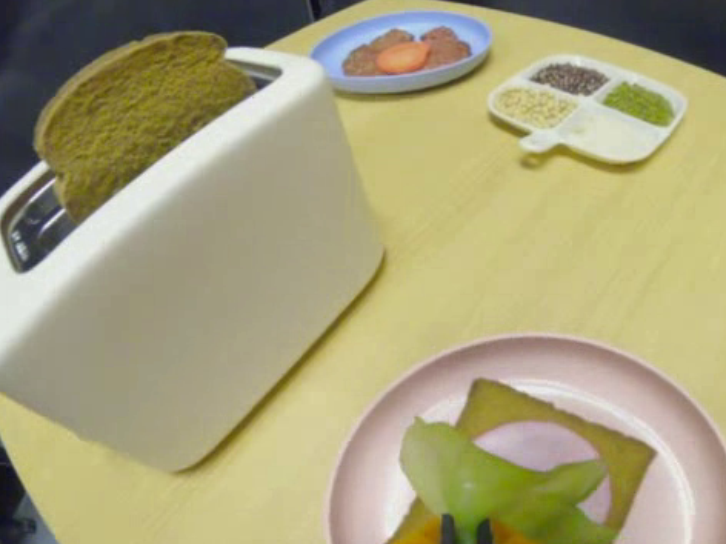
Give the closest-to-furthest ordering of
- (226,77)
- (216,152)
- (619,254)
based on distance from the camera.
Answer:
1. (216,152)
2. (226,77)
3. (619,254)

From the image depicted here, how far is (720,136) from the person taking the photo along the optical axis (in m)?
0.362

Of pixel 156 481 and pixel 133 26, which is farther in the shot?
pixel 133 26

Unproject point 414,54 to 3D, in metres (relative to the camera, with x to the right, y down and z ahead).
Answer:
(0.040, -0.262, 0.473)

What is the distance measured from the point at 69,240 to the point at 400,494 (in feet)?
0.657

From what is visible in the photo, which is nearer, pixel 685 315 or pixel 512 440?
pixel 512 440

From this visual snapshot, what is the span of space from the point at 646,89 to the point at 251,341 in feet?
1.413

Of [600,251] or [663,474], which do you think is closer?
[663,474]

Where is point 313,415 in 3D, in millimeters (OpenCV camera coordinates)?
(-31, 92, 271)

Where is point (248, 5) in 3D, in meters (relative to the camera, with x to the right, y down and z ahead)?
(-0.256, -0.577, 0.794)

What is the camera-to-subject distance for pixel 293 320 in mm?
264

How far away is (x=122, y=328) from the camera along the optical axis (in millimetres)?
180

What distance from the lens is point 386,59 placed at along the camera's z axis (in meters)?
0.478

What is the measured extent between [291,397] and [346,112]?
1.057 feet

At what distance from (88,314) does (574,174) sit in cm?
34.5

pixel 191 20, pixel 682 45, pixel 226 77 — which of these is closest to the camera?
pixel 226 77

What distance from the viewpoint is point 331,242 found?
260mm

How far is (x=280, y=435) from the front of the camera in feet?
0.875

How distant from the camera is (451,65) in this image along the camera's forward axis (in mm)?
434

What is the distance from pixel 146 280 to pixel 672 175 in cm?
38.0

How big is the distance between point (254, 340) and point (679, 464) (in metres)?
0.230

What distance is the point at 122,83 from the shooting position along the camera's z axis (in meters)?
0.185

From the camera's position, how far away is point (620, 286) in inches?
11.18
